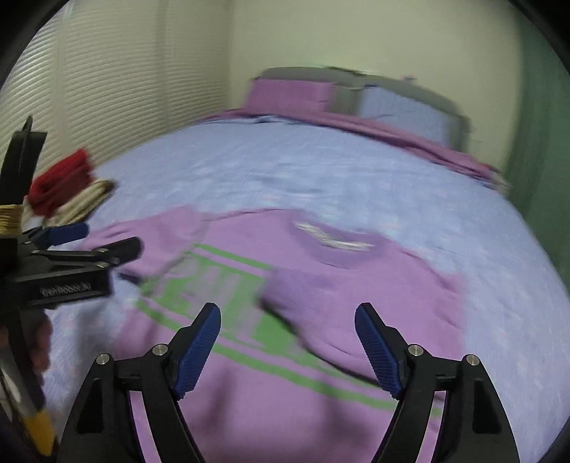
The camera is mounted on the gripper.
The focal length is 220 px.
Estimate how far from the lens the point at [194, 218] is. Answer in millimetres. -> The point at [194, 218] sits about 321 millimetres away.
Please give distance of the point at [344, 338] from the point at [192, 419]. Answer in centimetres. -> Best guess: 17 centimetres.
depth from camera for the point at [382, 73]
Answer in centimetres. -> The depth is 133 centimetres.
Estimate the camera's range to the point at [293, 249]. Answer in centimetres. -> 29 centimetres, roughly.
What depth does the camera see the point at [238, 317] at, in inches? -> I'd say 9 inches.
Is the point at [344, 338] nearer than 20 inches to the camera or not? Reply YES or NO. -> YES.
